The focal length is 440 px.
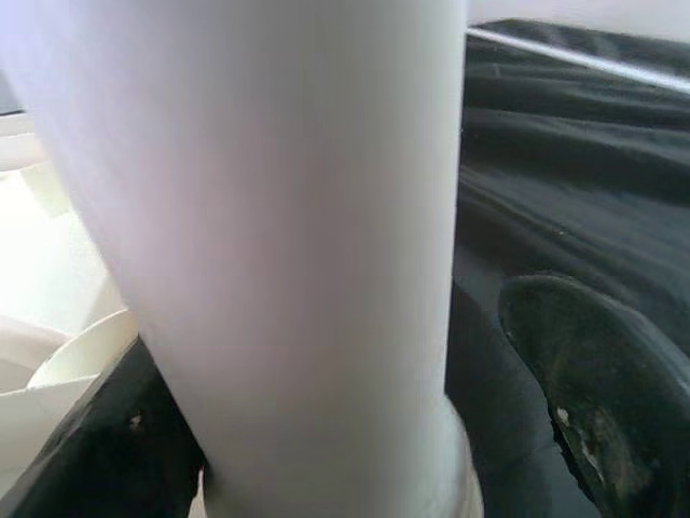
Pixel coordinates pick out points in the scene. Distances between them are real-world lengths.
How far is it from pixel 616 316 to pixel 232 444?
0.059m

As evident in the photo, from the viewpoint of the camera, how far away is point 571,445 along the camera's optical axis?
0.073m

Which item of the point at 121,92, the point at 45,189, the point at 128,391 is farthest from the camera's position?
the point at 45,189

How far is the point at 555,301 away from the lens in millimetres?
77

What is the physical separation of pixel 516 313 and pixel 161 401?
6.8cm

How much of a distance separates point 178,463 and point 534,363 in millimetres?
65

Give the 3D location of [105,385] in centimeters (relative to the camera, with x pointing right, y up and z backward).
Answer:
(-3.4, -1.9, -6.1)

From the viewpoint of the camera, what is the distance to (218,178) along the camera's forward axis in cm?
4.4

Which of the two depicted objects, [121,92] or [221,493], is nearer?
[121,92]

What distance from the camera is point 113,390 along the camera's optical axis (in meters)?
0.061

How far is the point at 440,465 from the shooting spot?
0.243 feet

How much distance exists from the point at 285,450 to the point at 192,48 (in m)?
0.050

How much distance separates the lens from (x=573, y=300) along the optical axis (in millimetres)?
73

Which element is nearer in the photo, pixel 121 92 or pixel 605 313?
pixel 121 92

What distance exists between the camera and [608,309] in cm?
6.6

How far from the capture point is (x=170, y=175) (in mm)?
44

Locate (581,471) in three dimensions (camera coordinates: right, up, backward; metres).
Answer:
(0.039, -0.036, -0.072)
